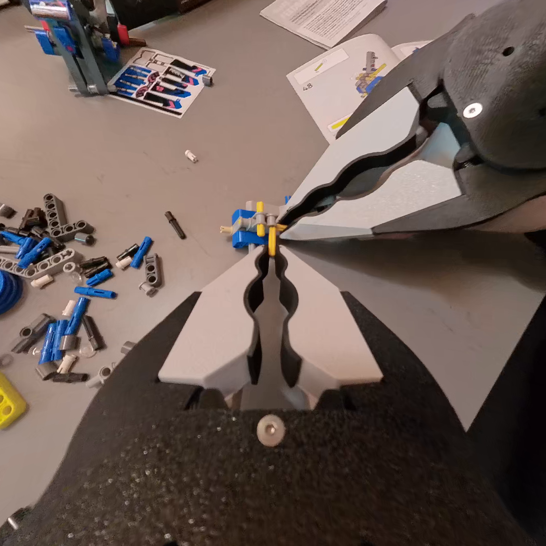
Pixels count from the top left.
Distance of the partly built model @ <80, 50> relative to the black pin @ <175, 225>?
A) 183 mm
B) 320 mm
A)
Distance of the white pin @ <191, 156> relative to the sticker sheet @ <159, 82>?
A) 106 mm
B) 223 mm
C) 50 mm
A)
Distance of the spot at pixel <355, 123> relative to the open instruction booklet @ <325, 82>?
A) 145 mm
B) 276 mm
A)
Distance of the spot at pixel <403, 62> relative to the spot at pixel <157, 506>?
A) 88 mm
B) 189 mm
B)
